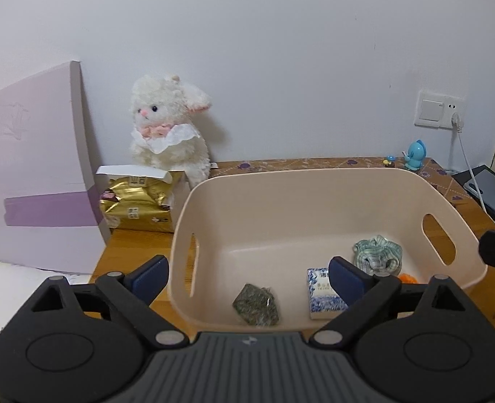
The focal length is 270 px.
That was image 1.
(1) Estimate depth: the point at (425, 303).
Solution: 6.8 cm
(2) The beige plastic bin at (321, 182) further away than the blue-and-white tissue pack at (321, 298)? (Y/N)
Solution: Y
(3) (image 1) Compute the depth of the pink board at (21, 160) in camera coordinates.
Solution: 48.9 cm
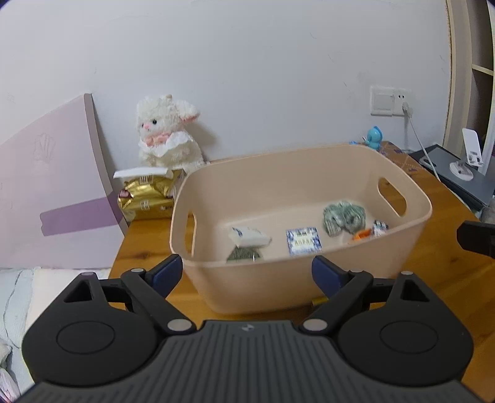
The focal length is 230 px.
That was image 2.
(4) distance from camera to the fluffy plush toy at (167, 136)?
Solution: 47.3 cm
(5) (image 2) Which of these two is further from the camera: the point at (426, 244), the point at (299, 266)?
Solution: the point at (426, 244)
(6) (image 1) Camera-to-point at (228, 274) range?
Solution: 34.0 cm
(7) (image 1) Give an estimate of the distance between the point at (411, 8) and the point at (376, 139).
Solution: 33.4 cm
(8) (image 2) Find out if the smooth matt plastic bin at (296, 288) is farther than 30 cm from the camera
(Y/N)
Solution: N
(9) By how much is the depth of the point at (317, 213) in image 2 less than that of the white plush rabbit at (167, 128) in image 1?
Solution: 6.3 cm
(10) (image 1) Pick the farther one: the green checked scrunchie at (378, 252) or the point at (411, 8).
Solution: the point at (411, 8)
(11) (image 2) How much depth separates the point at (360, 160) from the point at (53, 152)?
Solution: 13.3 cm
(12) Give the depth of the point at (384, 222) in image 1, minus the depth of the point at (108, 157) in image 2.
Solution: -22.9 cm
